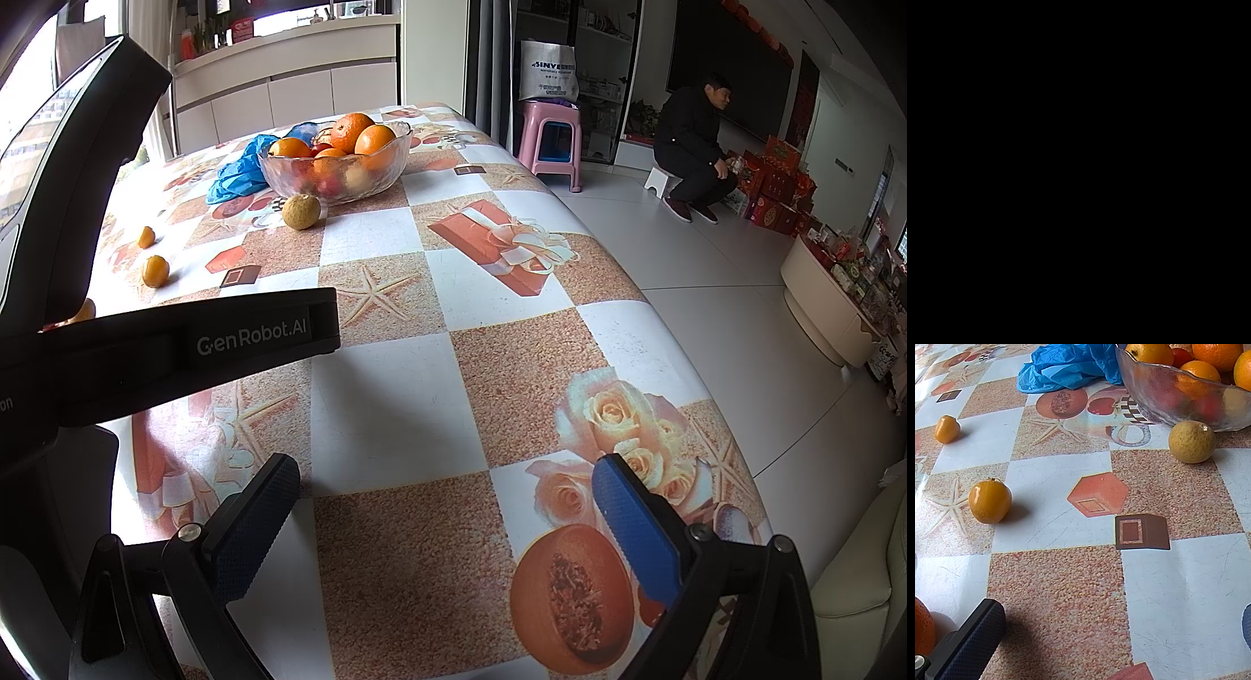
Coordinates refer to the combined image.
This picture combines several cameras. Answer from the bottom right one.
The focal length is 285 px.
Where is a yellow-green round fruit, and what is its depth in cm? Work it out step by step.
Location: (1191, 441)
Endpoints: (1191, 420), (1191, 464)
Size in the image = 464 - 420 = 44 px
Physical size ≈ 2.5 cm
Distance = focal length × physical size / size in the image = 285 × 2.5 / 44 = 16.2 cm
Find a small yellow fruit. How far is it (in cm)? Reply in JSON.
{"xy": [989, 501], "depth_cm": 13.1}
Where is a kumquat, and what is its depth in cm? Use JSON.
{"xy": [947, 429], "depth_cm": 18.0}
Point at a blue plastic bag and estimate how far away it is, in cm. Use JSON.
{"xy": [1074, 355], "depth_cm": 21.1}
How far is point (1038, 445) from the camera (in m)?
0.18
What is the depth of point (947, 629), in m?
0.11
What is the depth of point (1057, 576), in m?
0.13
